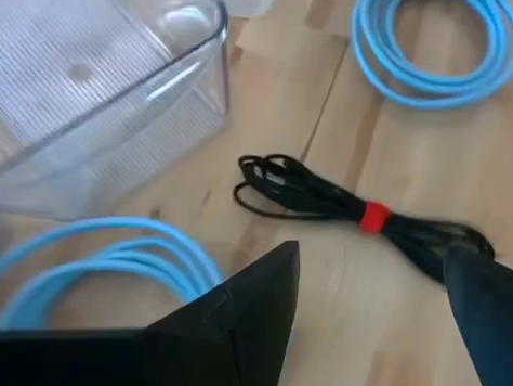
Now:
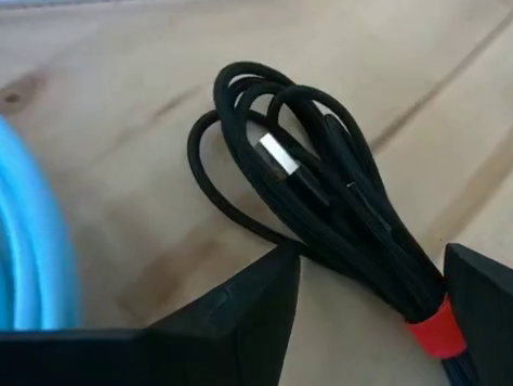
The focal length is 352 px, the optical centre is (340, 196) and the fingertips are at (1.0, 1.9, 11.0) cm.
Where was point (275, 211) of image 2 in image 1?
[280, 203]
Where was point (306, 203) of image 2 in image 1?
[294, 191]
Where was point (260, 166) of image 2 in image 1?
[270, 186]
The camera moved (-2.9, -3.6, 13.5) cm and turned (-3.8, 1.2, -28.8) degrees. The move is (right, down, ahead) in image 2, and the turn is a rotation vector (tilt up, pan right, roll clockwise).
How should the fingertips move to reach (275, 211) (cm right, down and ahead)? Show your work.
Same point in image 1: (280, 203)
Lens distortion: small
Without the rotation = (280, 203) rotated by (3.8, -1.2, 28.8) degrees = (282, 149)
Shift in y = 149 - 211 = -62 px
Pixels from centre = 149 - 196 = -47 px
Depth = (focal length * move down - pixels from centre * move ahead) / shift = (352 * (-3.6) - (-47) * 13.5) / (-62) = (-1267.2 - (-634.5)) / (-62) = -632.7 / (-62) = 10.2 cm
Right of the camera = (x - centre x) * depth / focal length = (275 - 340) * 10.2 / 352 = -1.9 cm
Down from the camera = (y - centre y) * depth / focal length = (211 - 196) * 10.2 / 352 = 0.4 cm
Offset = (right, down, depth) - fingertips = (-1.9, 0.4, 10.2) - (1.0, 1.9, 11.0) = (-2.9, -1.5, -0.8) cm
Would closing now pinch that exact spot? maybe
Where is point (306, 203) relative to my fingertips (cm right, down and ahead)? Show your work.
Same point in image 1: (294, 191)
Lens distortion: small
Without the rotation = (294, 191) rotated by (3.8, -1.2, 28.8) degrees = (300, 145)
Shift in y = 145 - 203 = -58 px
Pixels from centre = 145 - 196 = -51 px
Depth = (focal length * move down - pixels from centre * move ahead) / shift = (352 * (-3.6) - (-51) * 13.5) / (-58) = (-1267.2 - (-688.5)) / (-58) = -578.7 / (-58) = 10.0 cm
Right of the camera = (x - centre x) * depth / focal length = (306 - 340) * 10.0 / 352 = -1.0 cm
Down from the camera = (y - centre y) * depth / focal length = (203 - 196) * 10.0 / 352 = 0.2 cm
Offset = (right, down, depth) - fingertips = (-1.0, 0.2, 10.0) - (1.0, 1.9, 11.0) = (-2.0, -1.7, -1.0) cm
Would closing now pinch that exact spot? no
